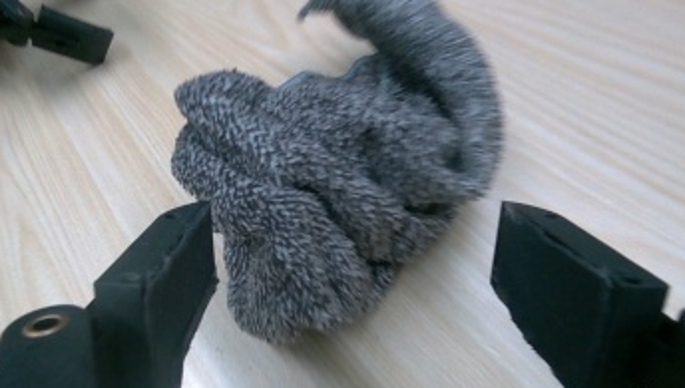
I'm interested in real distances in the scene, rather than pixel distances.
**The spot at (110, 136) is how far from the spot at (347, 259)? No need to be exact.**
roughly 6 in

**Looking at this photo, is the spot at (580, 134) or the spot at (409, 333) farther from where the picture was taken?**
the spot at (580, 134)

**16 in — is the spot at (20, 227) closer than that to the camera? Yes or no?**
yes

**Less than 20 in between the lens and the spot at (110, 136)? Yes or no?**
yes

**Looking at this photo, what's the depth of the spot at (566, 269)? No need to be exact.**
roughly 3 in

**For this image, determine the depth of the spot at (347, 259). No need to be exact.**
roughly 6 in

